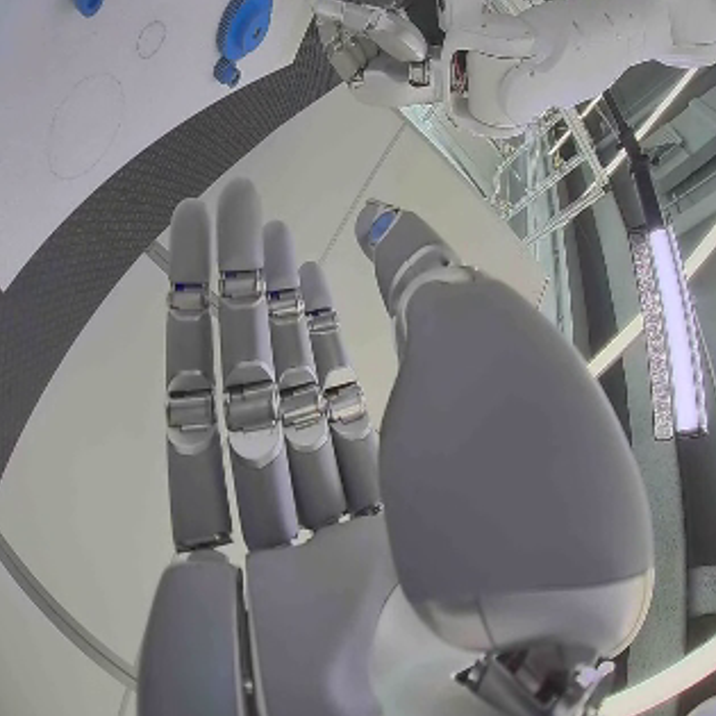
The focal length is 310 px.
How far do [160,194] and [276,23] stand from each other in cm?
20.1

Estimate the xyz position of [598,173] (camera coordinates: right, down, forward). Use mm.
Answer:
(1110, -688, 1040)

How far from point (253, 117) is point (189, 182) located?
128mm

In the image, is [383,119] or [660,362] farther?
[383,119]

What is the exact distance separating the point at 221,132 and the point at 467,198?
1238mm

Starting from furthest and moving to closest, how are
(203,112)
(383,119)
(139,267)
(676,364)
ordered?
(383,119) > (139,267) > (676,364) > (203,112)

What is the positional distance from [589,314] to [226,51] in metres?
3.144

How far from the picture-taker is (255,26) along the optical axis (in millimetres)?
204

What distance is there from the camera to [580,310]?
2375 millimetres

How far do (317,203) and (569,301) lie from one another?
234.6 cm

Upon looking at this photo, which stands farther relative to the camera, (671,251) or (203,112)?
(671,251)

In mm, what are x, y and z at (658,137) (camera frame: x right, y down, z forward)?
(3377, -2018, 2034)

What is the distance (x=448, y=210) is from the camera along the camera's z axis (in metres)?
1.320

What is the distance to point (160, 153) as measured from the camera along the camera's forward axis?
25.2 cm

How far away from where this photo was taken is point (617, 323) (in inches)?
81.44

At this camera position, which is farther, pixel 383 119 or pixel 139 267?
pixel 383 119

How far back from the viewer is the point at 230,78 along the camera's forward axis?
23.5 centimetres

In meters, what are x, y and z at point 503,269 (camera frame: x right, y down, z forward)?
(0.698, -0.341, 1.347)

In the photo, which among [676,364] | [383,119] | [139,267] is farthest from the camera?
[383,119]

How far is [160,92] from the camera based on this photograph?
18.9 centimetres

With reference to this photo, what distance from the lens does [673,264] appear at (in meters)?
0.405

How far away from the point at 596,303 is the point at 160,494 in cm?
332.8

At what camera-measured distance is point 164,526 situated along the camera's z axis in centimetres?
97.2
